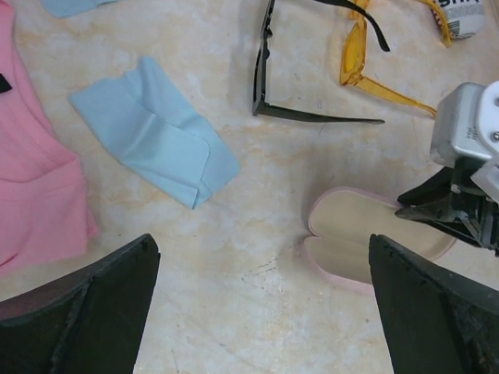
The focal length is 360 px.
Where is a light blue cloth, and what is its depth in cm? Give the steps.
Position in the image: (139, 114)
Edges: (107, 79), (210, 196)
Span in pixels = sqrt((210 - 107)**2 + (196 - 79)**2) = 156 px
Real span ~ 13.7 cm
Depth = focal length * real span / span in pixels = 360 * 13.7 / 156 = 31.6 cm
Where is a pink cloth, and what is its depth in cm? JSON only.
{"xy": [26, 213], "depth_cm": 25.4}
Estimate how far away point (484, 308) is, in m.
0.074
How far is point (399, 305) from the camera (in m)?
0.115
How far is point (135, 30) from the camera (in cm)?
33.0
